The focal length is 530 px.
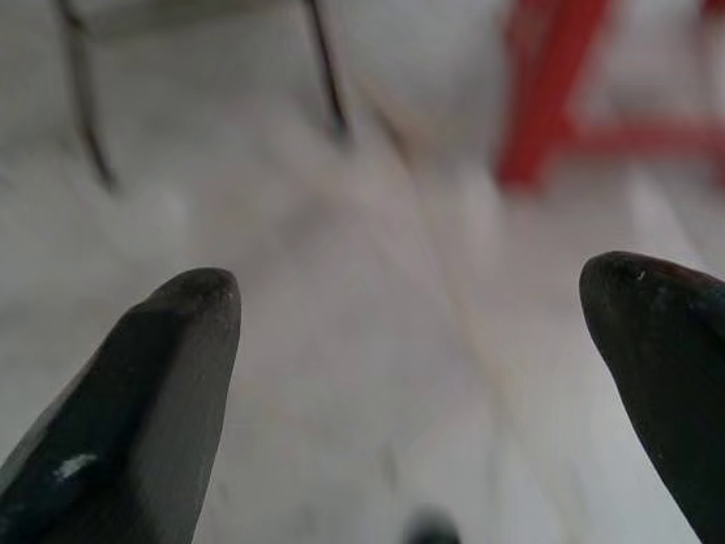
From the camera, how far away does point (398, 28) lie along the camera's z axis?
883 mm

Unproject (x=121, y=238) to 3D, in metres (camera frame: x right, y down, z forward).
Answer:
(-0.389, -0.055, 0.846)

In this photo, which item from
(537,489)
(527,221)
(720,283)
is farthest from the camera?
(527,221)

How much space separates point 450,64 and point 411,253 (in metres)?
0.324

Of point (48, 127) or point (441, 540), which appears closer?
point (441, 540)

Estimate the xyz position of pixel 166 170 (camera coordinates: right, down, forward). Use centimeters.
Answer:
(-32.8, -17.0, 87.3)

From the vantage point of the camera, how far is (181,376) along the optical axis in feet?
0.220

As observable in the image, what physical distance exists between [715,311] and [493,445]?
621mm

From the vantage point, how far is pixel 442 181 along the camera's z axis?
0.815 meters

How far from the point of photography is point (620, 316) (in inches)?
3.48

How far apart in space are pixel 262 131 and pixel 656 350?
85.5 cm

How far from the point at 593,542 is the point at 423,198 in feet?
1.639

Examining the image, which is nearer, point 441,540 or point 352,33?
point 441,540

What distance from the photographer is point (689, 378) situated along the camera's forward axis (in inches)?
2.81

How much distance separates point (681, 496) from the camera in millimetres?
76

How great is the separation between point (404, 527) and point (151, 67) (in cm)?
86.5

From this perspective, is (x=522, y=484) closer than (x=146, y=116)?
Yes

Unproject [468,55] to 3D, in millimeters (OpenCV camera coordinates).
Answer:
(173, -352, 850)

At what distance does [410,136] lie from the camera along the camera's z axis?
835 mm

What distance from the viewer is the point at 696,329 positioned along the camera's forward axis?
69mm

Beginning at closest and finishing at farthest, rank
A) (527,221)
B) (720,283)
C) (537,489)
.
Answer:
(720,283) < (537,489) < (527,221)

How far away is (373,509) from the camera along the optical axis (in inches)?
25.16

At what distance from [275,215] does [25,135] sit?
1.705 feet
